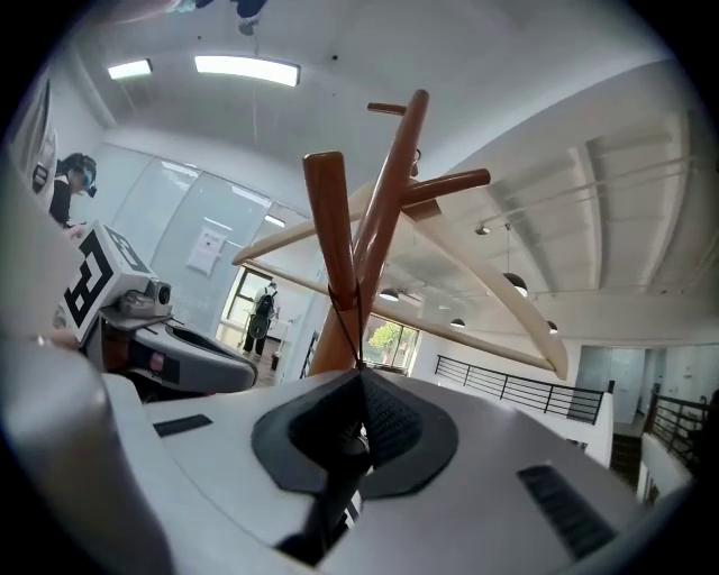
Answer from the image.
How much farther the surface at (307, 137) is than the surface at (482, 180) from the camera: one hundred eighty centimetres.
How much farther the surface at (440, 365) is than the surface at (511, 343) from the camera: two hundred thirteen centimetres.
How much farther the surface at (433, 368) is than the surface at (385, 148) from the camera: four hundred twenty-nine centimetres.
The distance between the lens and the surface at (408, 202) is fifteen centimetres.
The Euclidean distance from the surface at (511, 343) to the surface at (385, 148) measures five hundred eighty-eight centimetres.
